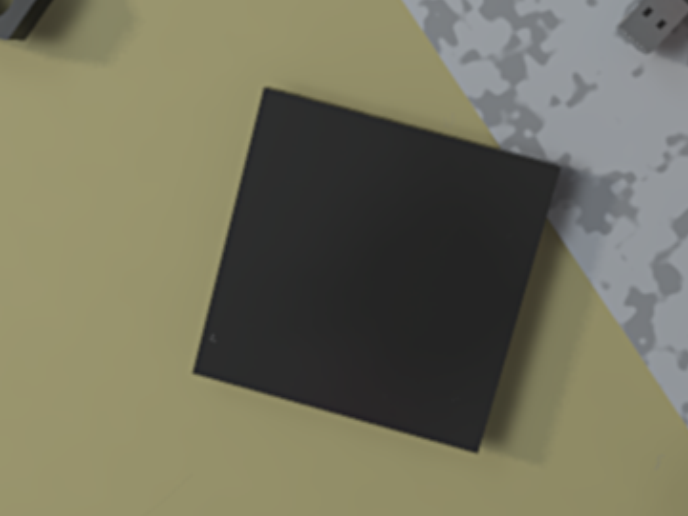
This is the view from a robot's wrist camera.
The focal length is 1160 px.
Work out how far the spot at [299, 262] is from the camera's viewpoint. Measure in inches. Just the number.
9

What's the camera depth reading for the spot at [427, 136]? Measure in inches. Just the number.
9

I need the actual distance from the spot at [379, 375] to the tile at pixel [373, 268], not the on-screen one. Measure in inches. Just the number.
1

